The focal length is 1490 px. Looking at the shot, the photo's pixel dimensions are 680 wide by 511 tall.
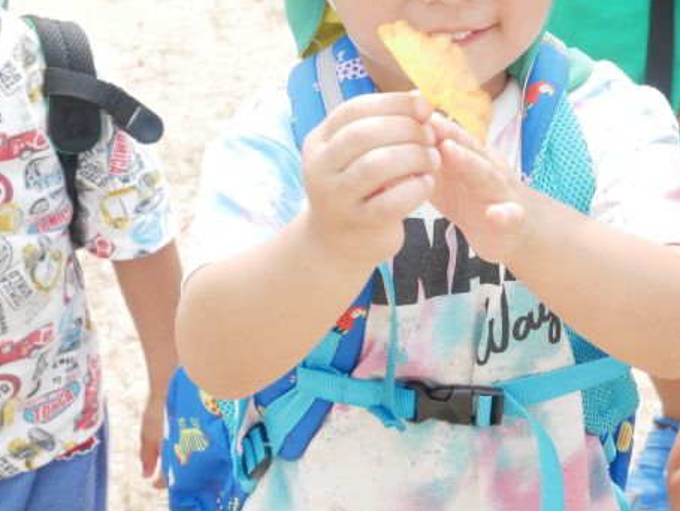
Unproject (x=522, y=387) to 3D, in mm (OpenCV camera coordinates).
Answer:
(205, 148, 1670)

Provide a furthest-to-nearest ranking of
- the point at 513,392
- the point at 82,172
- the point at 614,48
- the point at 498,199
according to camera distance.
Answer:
the point at 614,48
the point at 82,172
the point at 513,392
the point at 498,199

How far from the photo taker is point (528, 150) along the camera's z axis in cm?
167

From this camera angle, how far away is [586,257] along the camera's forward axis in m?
1.48

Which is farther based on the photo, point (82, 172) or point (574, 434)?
point (82, 172)

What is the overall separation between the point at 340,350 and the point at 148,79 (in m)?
3.72

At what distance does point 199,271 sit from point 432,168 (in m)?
0.33

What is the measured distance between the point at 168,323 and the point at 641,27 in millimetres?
1188

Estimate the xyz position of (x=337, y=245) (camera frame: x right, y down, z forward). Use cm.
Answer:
(0, -1, 141)

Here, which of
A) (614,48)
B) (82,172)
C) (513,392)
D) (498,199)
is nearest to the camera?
(498,199)

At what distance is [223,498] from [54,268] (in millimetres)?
507

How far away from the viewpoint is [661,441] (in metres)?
3.45

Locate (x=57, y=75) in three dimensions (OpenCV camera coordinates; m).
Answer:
(-0.43, -0.28, 2.32)

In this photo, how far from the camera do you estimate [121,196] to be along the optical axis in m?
2.37

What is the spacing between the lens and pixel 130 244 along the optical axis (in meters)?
2.39

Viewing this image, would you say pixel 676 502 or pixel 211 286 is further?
pixel 676 502

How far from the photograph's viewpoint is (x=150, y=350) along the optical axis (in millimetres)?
2529

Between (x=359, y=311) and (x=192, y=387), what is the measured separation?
0.51 metres

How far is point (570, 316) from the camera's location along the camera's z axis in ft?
4.95

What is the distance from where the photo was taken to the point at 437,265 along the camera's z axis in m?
1.67

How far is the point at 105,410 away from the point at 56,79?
59 centimetres

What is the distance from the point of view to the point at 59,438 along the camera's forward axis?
8.00ft

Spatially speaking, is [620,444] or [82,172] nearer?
[620,444]
